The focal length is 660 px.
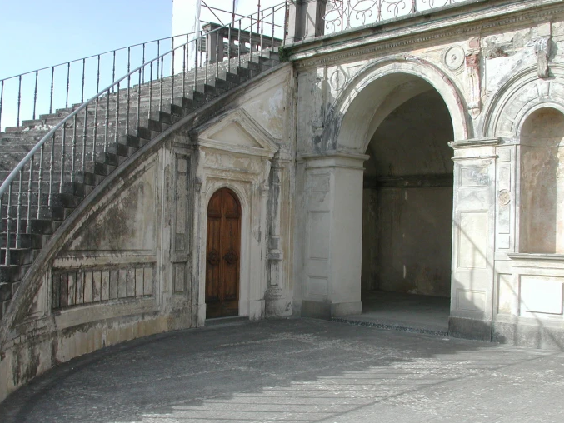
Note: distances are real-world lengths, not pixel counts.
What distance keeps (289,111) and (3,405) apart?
802cm

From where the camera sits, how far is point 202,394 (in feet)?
22.3

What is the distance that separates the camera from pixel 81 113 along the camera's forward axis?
11.9 meters

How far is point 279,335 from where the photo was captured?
10609mm

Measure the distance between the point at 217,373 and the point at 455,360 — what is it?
10.4 ft

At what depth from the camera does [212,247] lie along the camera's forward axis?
1155 cm

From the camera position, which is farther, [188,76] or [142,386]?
[188,76]

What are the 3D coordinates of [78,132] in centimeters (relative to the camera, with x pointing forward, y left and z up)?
(1084, 330, 128)

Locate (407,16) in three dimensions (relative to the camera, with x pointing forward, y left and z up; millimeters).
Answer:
(10902, -2063, 3203)

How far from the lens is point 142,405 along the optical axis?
6341 mm

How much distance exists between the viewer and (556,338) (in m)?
9.36

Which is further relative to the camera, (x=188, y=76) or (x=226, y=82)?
(x=188, y=76)

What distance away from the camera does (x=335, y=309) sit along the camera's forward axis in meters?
12.3

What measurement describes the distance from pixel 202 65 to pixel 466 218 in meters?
8.72

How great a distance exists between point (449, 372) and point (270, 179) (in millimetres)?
5713

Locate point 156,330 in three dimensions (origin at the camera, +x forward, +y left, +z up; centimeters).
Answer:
(1037, 196, -185)

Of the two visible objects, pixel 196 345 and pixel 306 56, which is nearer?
pixel 196 345

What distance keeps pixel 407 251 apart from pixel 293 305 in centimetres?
498

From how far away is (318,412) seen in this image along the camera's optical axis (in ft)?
20.2

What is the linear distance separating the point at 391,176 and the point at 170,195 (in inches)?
318

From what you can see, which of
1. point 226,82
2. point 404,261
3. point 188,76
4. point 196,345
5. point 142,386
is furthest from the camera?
point 404,261

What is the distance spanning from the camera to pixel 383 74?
38.2 ft

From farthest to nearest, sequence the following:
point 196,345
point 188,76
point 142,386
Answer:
point 188,76
point 196,345
point 142,386
